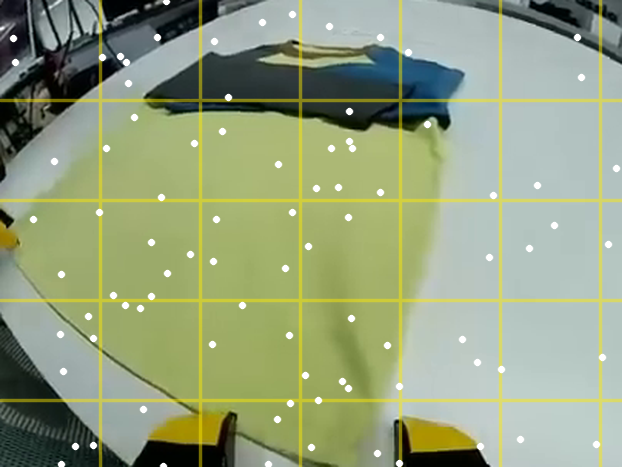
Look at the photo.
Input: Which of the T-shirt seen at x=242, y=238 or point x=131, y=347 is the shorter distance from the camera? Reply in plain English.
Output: Between the T-shirt seen at x=242, y=238 and point x=131, y=347, the one that comes first in depth is point x=131, y=347.
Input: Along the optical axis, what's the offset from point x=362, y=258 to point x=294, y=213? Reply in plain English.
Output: The additional distance from the camera to point x=294, y=213, beyond point x=362, y=258, is 2.6cm.
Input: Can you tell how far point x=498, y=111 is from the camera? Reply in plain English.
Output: Relative to the camera, point x=498, y=111 sits at a depth of 25.8cm.
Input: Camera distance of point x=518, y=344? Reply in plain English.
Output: The camera sees point x=518, y=344 at a depth of 12.2cm.
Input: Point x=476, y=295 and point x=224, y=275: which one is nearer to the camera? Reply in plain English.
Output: Of point x=476, y=295 and point x=224, y=275, the lower depth value goes to point x=476, y=295.
